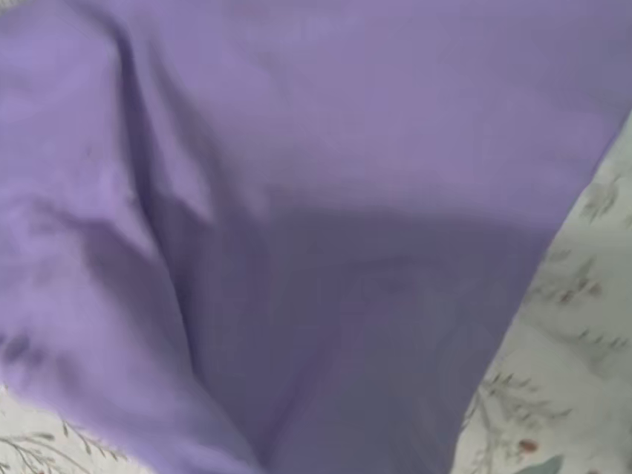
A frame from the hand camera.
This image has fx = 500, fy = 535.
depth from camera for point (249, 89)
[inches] about 12.7 inches
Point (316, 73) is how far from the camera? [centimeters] about 32.8 centimeters
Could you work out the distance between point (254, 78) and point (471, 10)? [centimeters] about 13.7 centimeters
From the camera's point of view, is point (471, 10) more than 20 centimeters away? yes
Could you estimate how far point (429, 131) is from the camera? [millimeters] about 315 millimeters
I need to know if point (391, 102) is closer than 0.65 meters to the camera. yes
